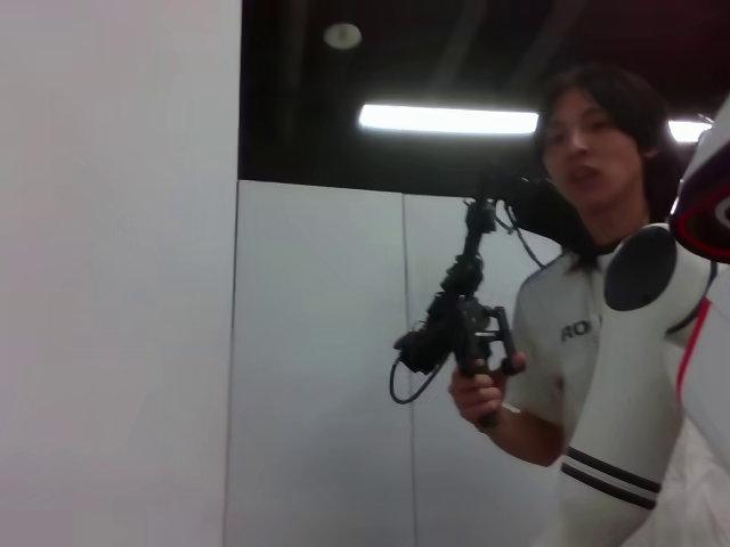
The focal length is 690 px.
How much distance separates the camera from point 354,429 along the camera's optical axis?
1421 mm

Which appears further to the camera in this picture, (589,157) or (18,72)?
(589,157)

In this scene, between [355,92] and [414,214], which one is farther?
[355,92]

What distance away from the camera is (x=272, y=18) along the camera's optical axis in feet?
10.289

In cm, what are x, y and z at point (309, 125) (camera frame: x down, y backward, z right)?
(-76.4, -351.5, -24.2)

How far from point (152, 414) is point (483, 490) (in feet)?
2.976

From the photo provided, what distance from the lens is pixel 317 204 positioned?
5.199 feet

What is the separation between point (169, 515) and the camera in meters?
0.736

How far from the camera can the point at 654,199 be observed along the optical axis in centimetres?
106.2

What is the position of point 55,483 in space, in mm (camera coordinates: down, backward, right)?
(209, -706, -304)

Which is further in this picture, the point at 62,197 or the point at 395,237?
the point at 395,237

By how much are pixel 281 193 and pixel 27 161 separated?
818mm

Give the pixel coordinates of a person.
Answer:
(582, 331)

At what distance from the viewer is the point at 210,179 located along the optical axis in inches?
32.63

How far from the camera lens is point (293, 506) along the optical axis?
133.4 centimetres

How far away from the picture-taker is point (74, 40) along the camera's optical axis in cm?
81.9

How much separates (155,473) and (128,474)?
27 millimetres

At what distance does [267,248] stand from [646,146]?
78.8 centimetres
